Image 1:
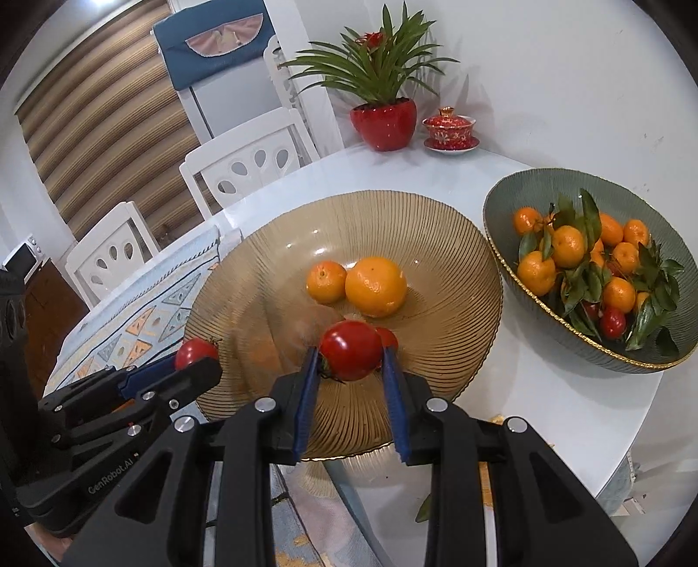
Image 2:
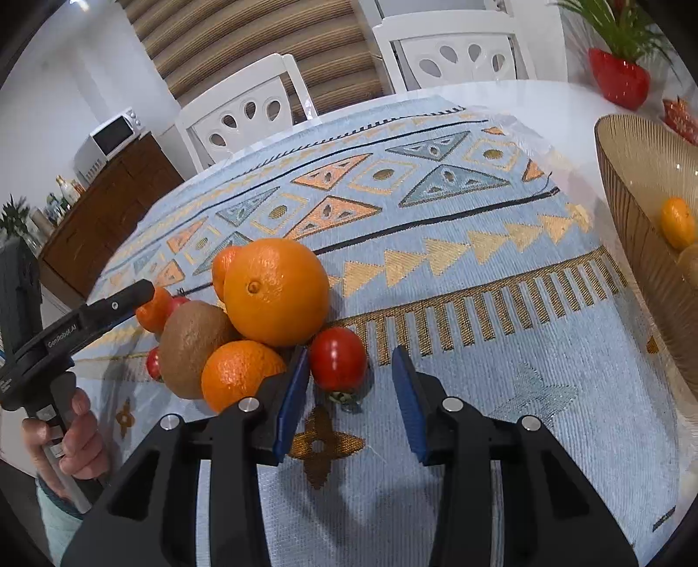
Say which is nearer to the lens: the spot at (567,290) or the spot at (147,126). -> spot at (567,290)
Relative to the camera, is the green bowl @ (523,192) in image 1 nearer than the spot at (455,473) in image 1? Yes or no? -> no
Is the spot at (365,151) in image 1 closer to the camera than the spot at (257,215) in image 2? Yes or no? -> no
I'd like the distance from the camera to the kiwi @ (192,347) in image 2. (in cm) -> 12.1
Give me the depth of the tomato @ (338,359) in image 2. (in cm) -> 11.2
